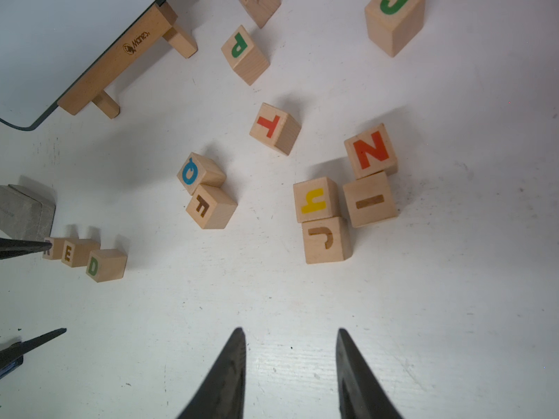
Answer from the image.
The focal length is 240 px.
wrist view, how much up or down to line the jaws with the white board located at (26, 45)?
Up by 0.122m

Verify: TCP axis passes within 0.023m of the light-wood letter block located at (371, 204).
No

Gripper-to-wooden block located at (394, 18) alignment offset, please.
Right by 0.070m, up by 0.125m

In gripper-forward terms, how far away is the white board located at (26, 45) from the tips?
0.244m

